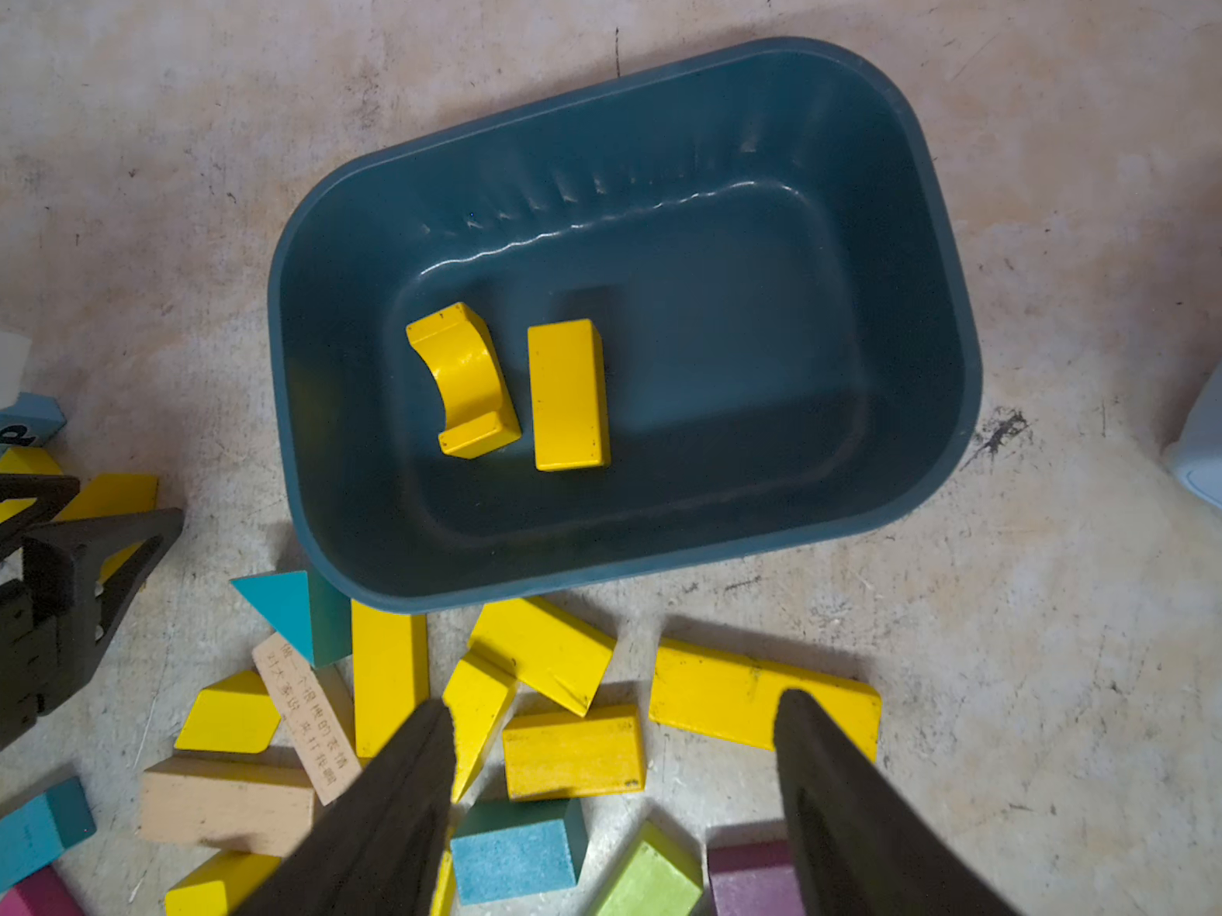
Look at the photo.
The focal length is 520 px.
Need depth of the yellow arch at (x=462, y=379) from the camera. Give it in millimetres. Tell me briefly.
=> The yellow arch at (x=462, y=379) lies at roughly 236mm from the camera.
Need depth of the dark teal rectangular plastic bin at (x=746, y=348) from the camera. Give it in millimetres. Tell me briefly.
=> The dark teal rectangular plastic bin at (x=746, y=348) lies at roughly 238mm from the camera.
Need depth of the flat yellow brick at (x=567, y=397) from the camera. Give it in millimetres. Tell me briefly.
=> The flat yellow brick at (x=567, y=397) lies at roughly 219mm from the camera.
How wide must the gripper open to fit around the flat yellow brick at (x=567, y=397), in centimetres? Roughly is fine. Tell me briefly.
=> A grasp on the flat yellow brick at (x=567, y=397) requires a jaw opening of about 3cm.
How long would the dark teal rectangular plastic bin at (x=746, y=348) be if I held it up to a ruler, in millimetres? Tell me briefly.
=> The overall length of the dark teal rectangular plastic bin at (x=746, y=348) works out to 249mm.
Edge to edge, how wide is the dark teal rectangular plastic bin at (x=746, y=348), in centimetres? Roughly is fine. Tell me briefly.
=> Measured across, the dark teal rectangular plastic bin at (x=746, y=348) comes to 17cm.
